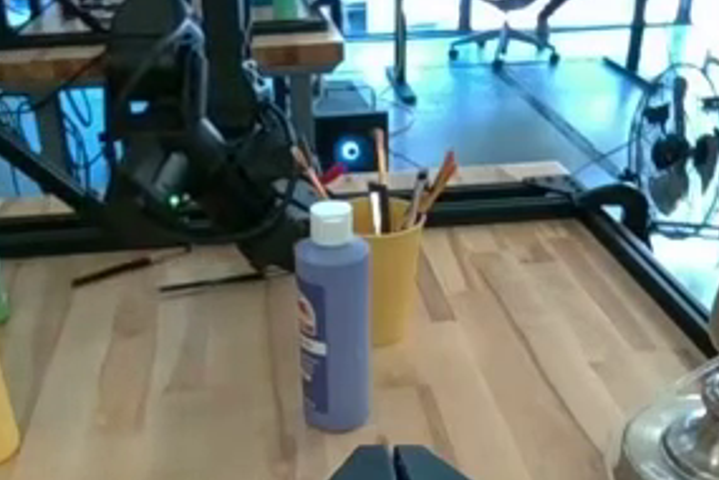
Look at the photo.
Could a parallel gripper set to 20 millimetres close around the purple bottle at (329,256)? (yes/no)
No.
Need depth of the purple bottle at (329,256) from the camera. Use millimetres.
Roughly 527 millimetres from the viewpoint.
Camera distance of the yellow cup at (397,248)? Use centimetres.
It's about 64.1 centimetres away.
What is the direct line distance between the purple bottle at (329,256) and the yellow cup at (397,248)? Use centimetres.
About 12.7 centimetres, straight-line.
